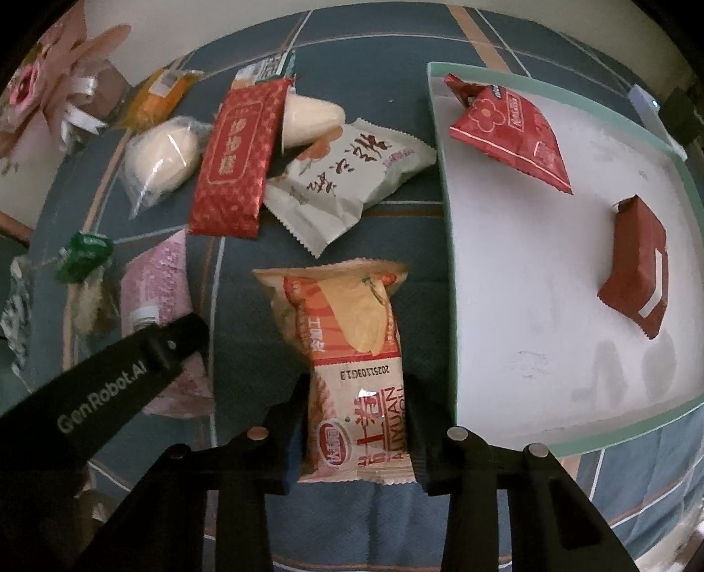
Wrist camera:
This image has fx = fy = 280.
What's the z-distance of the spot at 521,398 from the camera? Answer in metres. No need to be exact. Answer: Estimated at 0.11 m.
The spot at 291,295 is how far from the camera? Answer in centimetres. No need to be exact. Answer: Roughly 10 cm from the viewpoint.
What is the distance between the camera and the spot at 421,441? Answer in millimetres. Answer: That's 71 mm.
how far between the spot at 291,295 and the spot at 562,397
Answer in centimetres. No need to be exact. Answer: It comes to 15 cm.
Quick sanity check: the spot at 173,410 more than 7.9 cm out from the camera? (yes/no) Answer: Yes
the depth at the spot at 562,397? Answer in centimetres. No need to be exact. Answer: About 11 cm.
